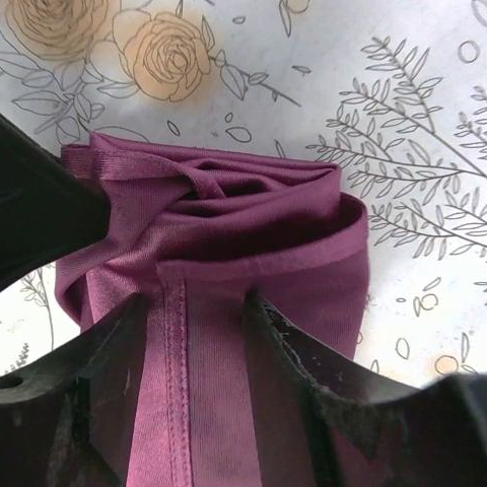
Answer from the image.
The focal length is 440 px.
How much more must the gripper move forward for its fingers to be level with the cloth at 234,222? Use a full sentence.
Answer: Ignoring sideways offset, the cloth at 234,222 is ahead of the fingertips along the gripper's axis by 0.8 centimeters.
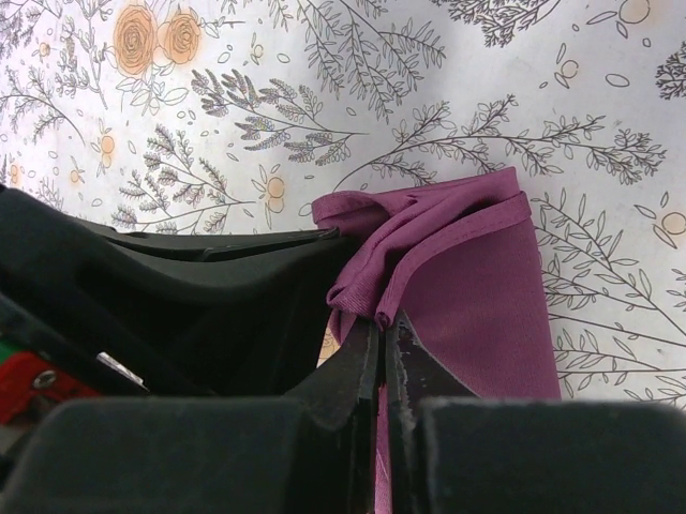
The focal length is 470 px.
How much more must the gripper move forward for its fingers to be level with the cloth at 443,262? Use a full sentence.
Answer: Ignoring sideways offset, the cloth at 443,262 is ahead of the fingertips along the gripper's axis by 1.8 centimeters.
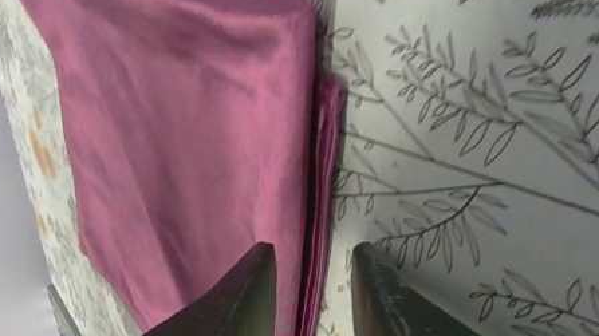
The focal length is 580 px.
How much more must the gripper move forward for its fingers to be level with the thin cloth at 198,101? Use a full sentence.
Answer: Ignoring sideways offset, the thin cloth at 198,101 is ahead of the fingertips along the gripper's axis by 5.7 centimeters.
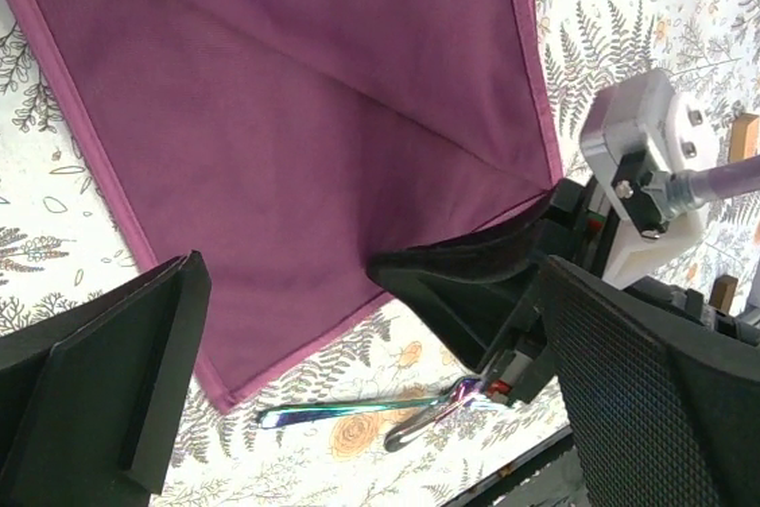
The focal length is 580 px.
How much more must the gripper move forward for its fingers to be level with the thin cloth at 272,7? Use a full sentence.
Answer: Ignoring sideways offset, the thin cloth at 272,7 is ahead of the fingertips along the gripper's axis by 13.4 centimeters.
